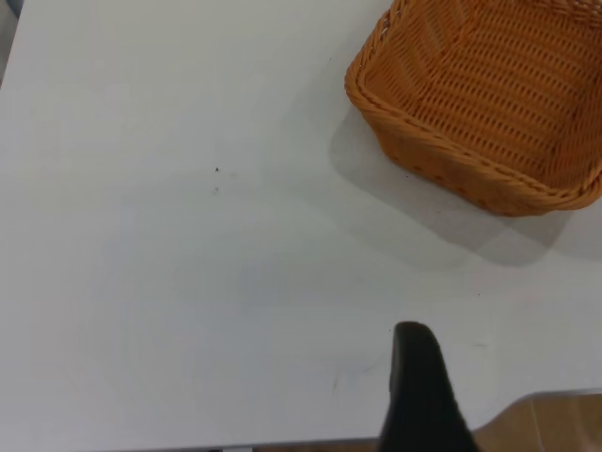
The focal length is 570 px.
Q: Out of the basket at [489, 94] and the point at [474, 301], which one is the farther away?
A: basket at [489, 94]
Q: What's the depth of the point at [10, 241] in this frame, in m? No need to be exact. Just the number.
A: 0.49
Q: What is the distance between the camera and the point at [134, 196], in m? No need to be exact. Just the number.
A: 0.50
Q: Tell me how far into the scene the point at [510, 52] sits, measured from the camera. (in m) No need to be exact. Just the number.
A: 0.53
